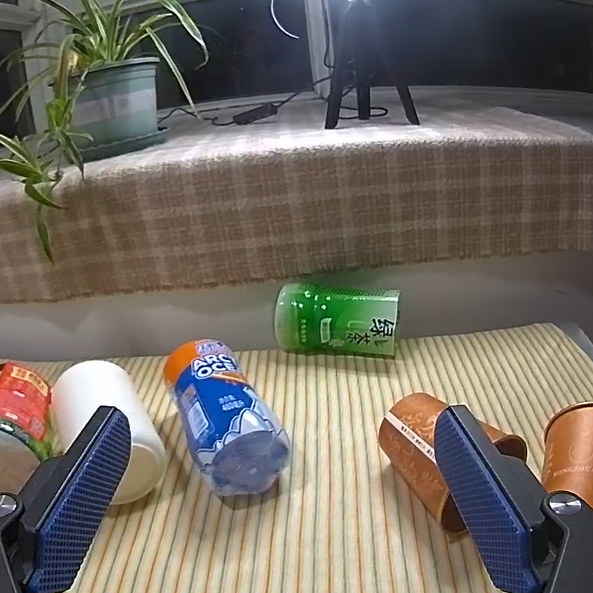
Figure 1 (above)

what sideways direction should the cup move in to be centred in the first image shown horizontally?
left
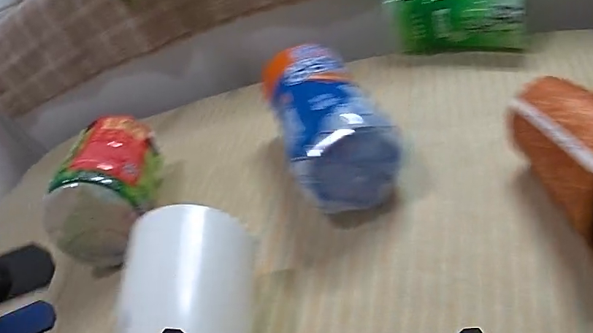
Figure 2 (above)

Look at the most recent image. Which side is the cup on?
left
